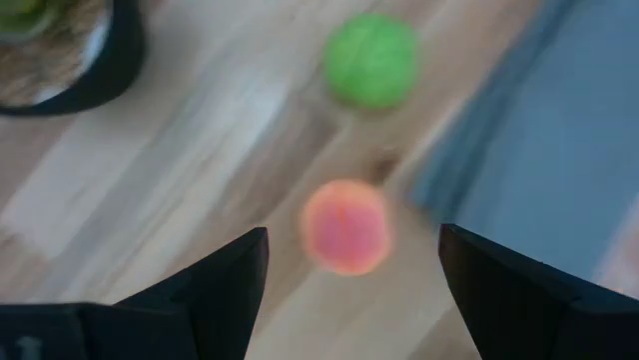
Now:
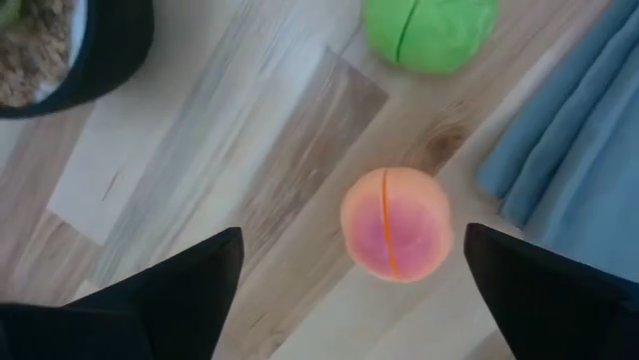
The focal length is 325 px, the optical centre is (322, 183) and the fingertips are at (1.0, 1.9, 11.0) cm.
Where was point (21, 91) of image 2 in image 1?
[22, 94]
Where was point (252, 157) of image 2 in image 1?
[222, 173]
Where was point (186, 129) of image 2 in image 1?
[162, 146]
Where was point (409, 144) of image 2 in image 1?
[355, 166]
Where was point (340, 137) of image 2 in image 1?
[300, 159]
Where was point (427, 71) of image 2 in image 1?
[370, 105]
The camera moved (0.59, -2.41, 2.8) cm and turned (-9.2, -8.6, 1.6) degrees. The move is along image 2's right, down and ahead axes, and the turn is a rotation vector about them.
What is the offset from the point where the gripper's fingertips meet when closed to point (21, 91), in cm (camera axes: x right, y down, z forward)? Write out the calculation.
In image 1: (22, 94)
Lens distortion: small
Without the rotation = (22, 94) rotated by (9.2, 8.6, -1.6) degrees = (87, 57)
Shift in x = 87 - 21 = 66 px
Pixels from centre = 87 - 322 = -235 px
Depth = (focal length * move right - pixels from centre * move ahead) / shift = (325 * 0.59 - (-235) * 2.8) / 66 = (191.75 - (-658)) / 66 = 849.75 / 66 = 12.9 cm
Right of the camera ≈ -12.1 cm
Down from the camera ≈ -3.7 cm
From the fingertips = (right, down, depth) - fingertips = (-12.1, -3.7, 12.9) - (1.0, 1.9, 11.0) = (-13.1, -5.6, 1.9) cm
Is that point where the fingertips would close? no
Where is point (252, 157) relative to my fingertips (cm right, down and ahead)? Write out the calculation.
In image 1: (222, 173)
Lens distortion: small
Without the rotation = (222, 173) rotated by (9.2, 8.6, -1.6) degrees = (271, 123)
Shift in y = 123 - 157 = -34 px
Pixels from centre = 123 - 183 = -60 px
Depth = (focal length * move down - pixels from centre * move ahead) / shift = (325 * (-2.41) - (-60) * 2.8) / (-34) = (-783.25 - (-168)) / (-34) = -615.25 / (-34) = 18.1 cm
Right of the camera = (x - centre x) * depth / focal length = (252 - 322) * 18.1 / 325 = -3.9 cm
Down from the camera = (y - centre y) * depth / focal length = (157 - 183) * 18.1 / 325 = -1.4 cm
From the fingertips = (right, down, depth) - fingertips = (-3.9, -1.4, 18.1) - (1.0, 1.9, 11.0) = (-4.9, -3.3, 7.1) cm
Is that point where the fingertips would close? no
